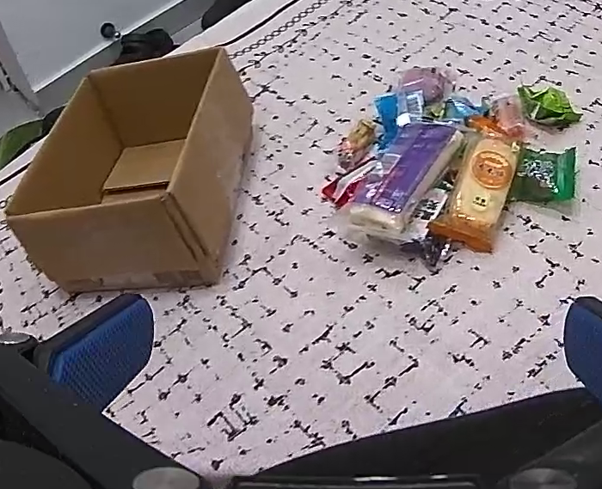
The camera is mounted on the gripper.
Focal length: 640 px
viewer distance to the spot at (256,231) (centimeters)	53.2
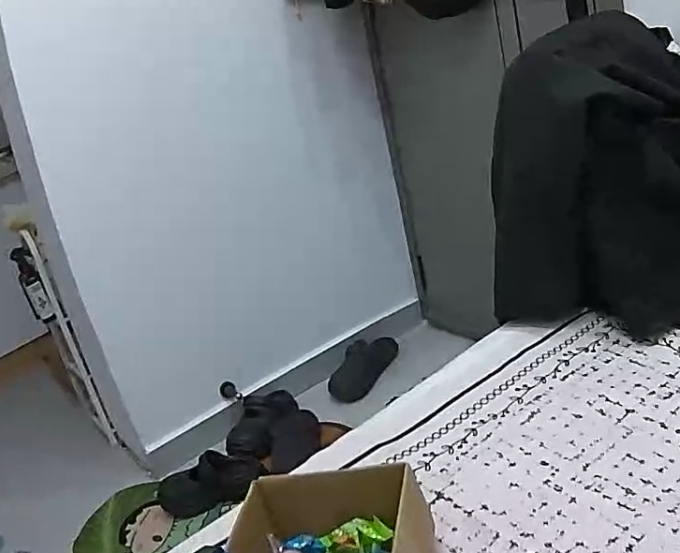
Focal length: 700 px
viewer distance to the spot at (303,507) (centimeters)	63.2
